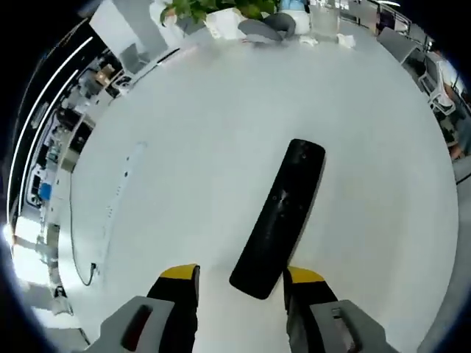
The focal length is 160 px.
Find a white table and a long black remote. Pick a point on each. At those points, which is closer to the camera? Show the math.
White table: at (184, 132), depth ≈ 20.1 cm
Long black remote: at (284, 210), depth ≈ 12.5 cm
Compare the depths: 12.5 < 20.1
Closer: long black remote
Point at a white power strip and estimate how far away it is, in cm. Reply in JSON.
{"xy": [118, 192], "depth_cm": 20.5}
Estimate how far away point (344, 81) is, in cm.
17.0
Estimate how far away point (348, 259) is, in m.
0.11
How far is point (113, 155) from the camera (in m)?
0.25
